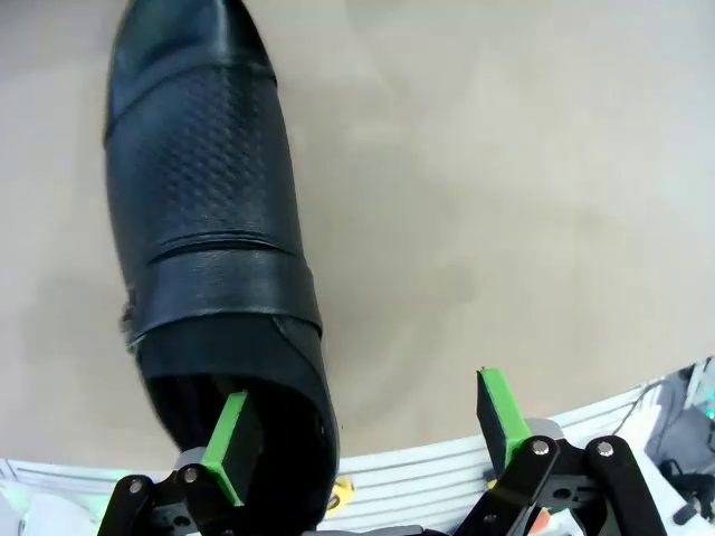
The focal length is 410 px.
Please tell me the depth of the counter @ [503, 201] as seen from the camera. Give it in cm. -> 22.2 cm
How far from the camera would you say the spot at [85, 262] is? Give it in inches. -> 7.4 in
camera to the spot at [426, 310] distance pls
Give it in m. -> 0.235 m
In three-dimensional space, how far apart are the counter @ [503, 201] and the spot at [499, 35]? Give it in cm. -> 9.8 cm
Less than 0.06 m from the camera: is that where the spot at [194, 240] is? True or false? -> false
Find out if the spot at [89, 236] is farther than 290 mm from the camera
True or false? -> false
